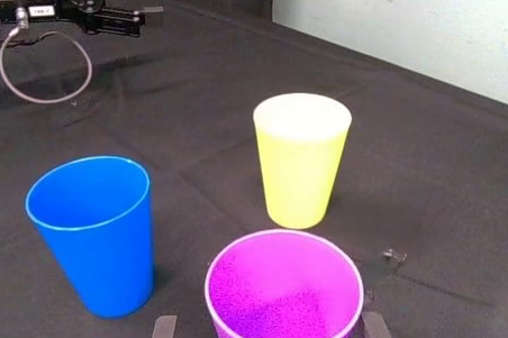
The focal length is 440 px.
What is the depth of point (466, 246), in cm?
30.5
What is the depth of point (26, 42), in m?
0.454
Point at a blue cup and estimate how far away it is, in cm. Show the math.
Position in the image: (90, 206)
Opposite edges: (86, 158), (93, 312)
Size in the image = √((93 - 86)² + (312 - 158)²) = 154 px
Actual size ≈ 9.2 cm
Distance from the camera = focal length · actual size / size in the image = 440 · 9.2 / 154 = 26.3 cm
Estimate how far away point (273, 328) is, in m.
0.232
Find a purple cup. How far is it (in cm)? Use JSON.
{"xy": [282, 288], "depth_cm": 22.1}
